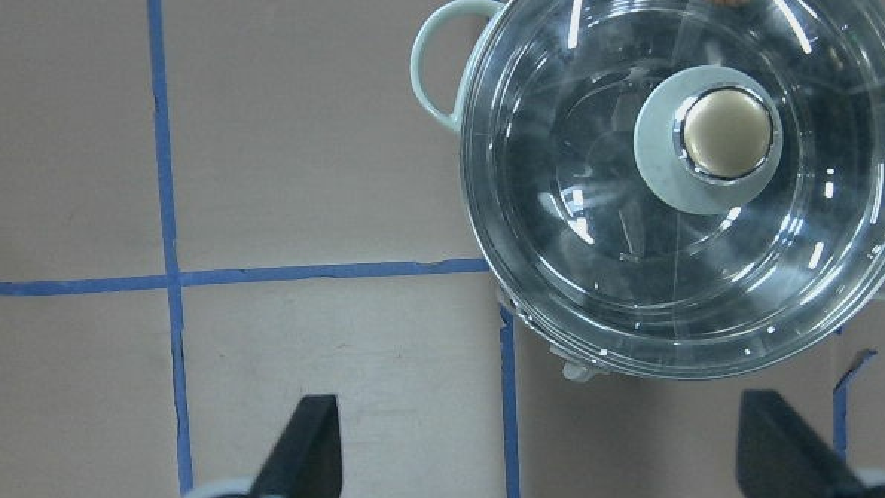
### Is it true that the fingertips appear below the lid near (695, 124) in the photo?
Yes

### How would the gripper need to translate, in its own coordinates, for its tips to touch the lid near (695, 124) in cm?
Right 7.4 cm, up 6.1 cm, forward 15.9 cm

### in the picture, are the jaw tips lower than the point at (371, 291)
Yes

